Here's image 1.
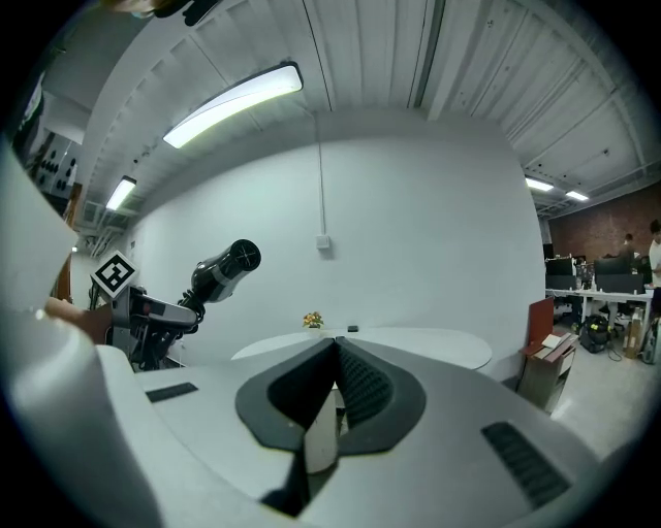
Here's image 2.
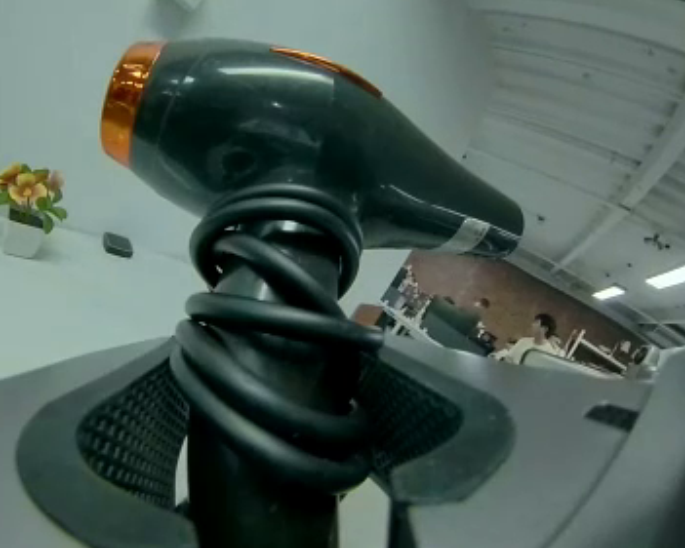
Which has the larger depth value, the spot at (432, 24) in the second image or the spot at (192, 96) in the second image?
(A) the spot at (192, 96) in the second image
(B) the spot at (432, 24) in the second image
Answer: B
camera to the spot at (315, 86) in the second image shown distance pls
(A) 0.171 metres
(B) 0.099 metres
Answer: B
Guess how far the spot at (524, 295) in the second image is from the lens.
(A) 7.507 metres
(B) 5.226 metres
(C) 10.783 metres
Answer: B
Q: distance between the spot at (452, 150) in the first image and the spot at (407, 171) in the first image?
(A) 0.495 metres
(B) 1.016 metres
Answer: A
